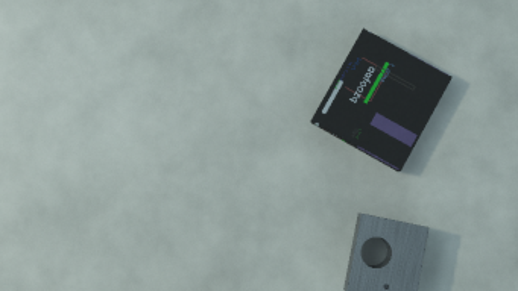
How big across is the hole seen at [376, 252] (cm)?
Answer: 2.8 cm
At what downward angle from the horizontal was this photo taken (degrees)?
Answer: 85°
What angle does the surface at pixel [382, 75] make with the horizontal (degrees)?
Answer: 0°
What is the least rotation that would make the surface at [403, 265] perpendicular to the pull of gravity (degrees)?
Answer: 0°
